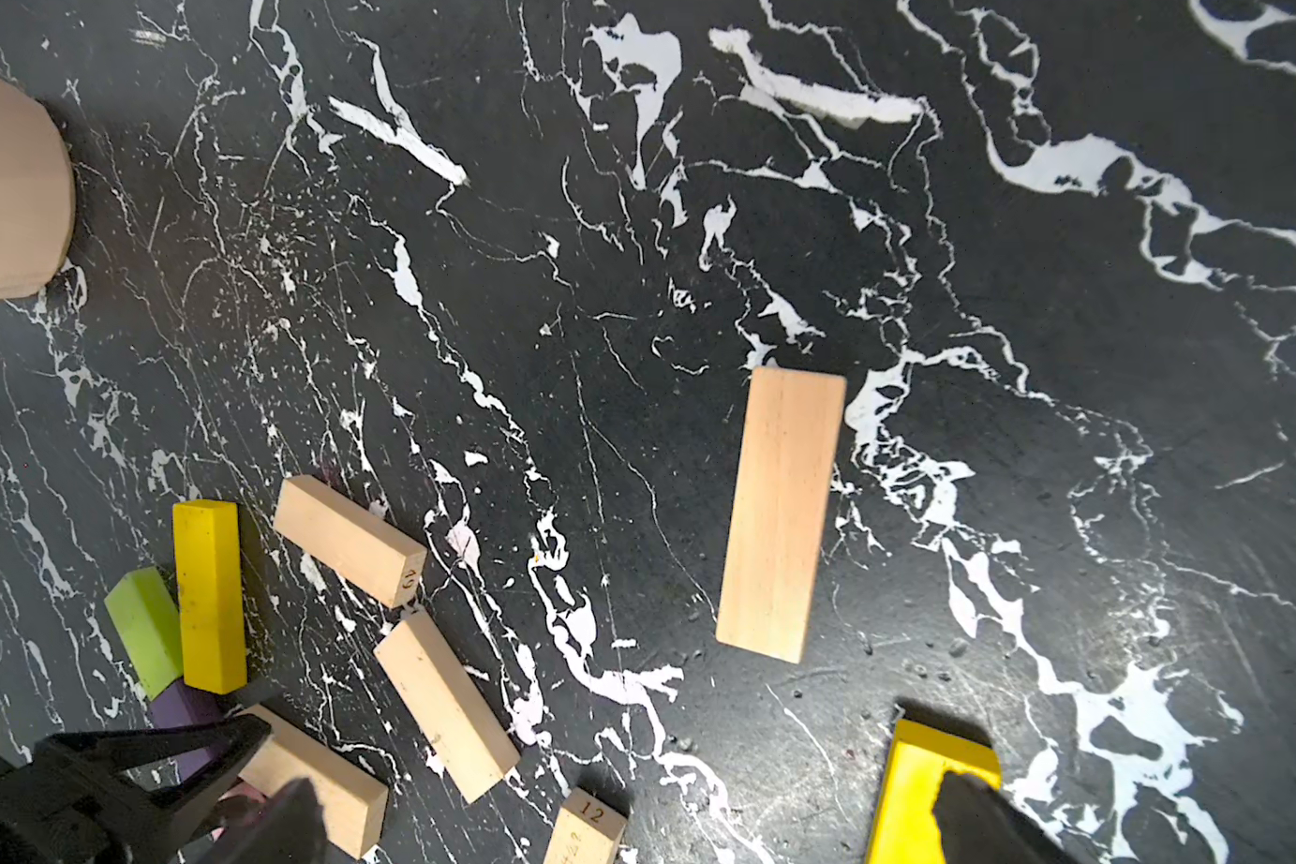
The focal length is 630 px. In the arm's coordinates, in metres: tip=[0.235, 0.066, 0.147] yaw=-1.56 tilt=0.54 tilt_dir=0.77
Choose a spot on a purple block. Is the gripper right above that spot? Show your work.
Purple block: pixel (179, 694)
Where the gripper would land: (783, 584)
Gap right in the picture ≈ -0.312 m
Gap up in the picture ≈ -0.089 m
Picture right, in the arm's axes = (cos(yaw), sin(yaw)) = (cos(-1.56), sin(-1.56)) = (0.011, -1.000)
Picture up, in the arm's axes = (-sin(yaw), cos(yaw)) = (1.000, 0.011)
Move = gap right * picture right + gap up * picture up = -0.312 * (0.011, -1.000) + (-0.089) * (1.000, 0.011) = (-0.092, 0.311) m
Goal = tip + move = (0.235, 0.066) + (-0.092, 0.311) = (0.143, 0.377) m
Distance to move = sqrt((-0.092)^2 + 0.311^2) = 0.324 m
Lined up (within 0.02 m)? 0.324 >= 0.02, so no
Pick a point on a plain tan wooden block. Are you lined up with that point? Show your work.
Plain tan wooden block: pixel (797, 402)
Where the gripper would land: (783, 584)
Gap right in the picture ≈ 0.004 m
Gap up in the picture ≈ 0.057 m
Picture right, in the arm's axes = (cos(yaw), sin(yaw)) = (cos(-1.56), sin(-1.56)) = (0.011, -1.000)
Picture up, in the arm's axes = (-sin(yaw), cos(yaw)) = (1.000, 0.011)
Move = gap right * picture right + gap up * picture up = 0.004 * (0.011, -1.000) + 0.057 * (1.000, 0.011) = (0.057, -0.003) m
Goal = tip + move = (0.235, 0.066) + (0.057, -0.003) = (0.292, 0.063) m
Distance to move = sqrt(0.057^2 + (-0.003)^2) = 0.057 m
Lined up (within 0.02 m)? 0.057 >= 0.02, so no
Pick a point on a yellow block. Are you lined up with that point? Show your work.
Yellow block: pixel (210, 601)
Where the gripper would land: (783, 584)
Gap right in the picture ≈ -0.284 m
Gap up in the picture ≈ -0.039 m
Picture right, in the arm's axes = (cos(yaw), sin(yaw)) = (cos(-1.56), sin(-1.56)) = (0.011, -1.000)
Picture up, in the arm's axes = (-sin(yaw), cos(yaw)) = (1.000, 0.011)
Move = gap right * picture right + gap up * picture up = -0.284 * (0.011, -1.000) + (-0.039) * (1.000, 0.011) = (-0.042, 0.284) m
Goal = tip + move = (0.235, 0.066) + (-0.042, 0.284) = (0.193, 0.350) m
Distance to move = sqrt((-0.042)^2 + 0.284^2) = 0.287 m
Lined up (within 0.02 m)? 0.287 >= 0.02, so no
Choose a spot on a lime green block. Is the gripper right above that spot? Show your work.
Lime green block: pixel (141, 609)
Where the gripper would land: (783, 584)
Gap right in the picture ≈ -0.339 m
Gap up in the picture ≈ -0.049 m
Picture right, in the arm's axes = (cos(yaw), sin(yaw)) = (cos(-1.56), sin(-1.56)) = (0.011, -1.000)
Picture up, in the arm's axes = (-sin(yaw), cos(yaw)) = (1.000, 0.011)
Move = gap right * picture right + gap up * picture up = -0.339 * (0.011, -1.000) + (-0.049) * (1.000, 0.011) = (-0.053, 0.338) m
Goal = tip + move = (0.235, 0.066) + (-0.053, 0.338) = (0.182, 0.404) m
Distance to move = sqrt((-0.053)^2 + 0.338^2) = 0.342 m
Lined up (within 0.02 m)? 0.342 >= 0.02, so no
